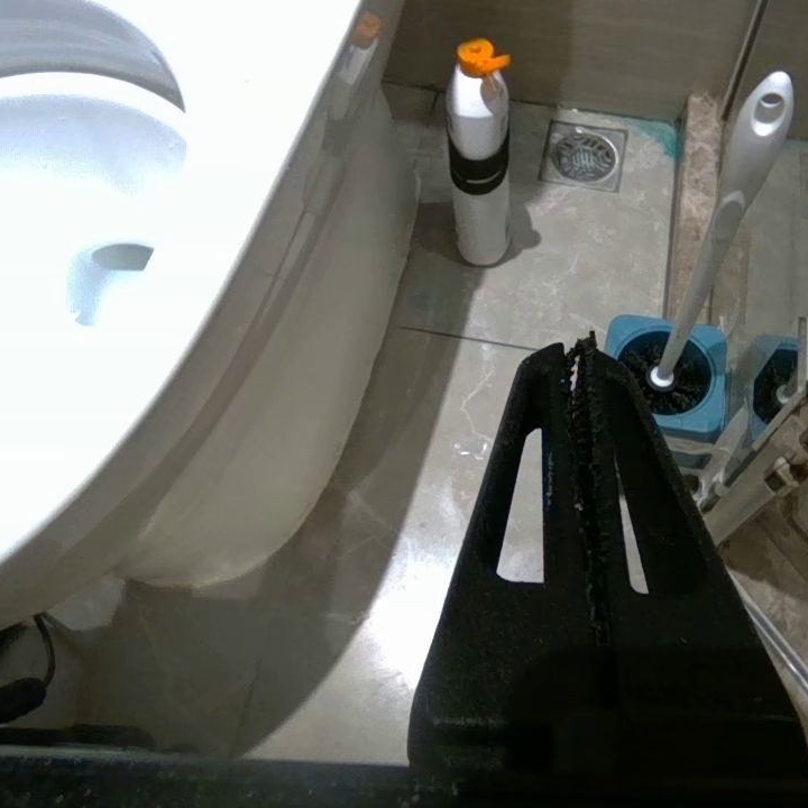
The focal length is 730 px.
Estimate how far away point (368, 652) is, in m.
0.664
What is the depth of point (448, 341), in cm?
78.8
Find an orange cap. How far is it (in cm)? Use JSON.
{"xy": [477, 58], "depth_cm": 58.6}
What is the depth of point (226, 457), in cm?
53.7
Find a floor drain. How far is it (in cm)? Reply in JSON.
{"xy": [582, 156], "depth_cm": 89.2}
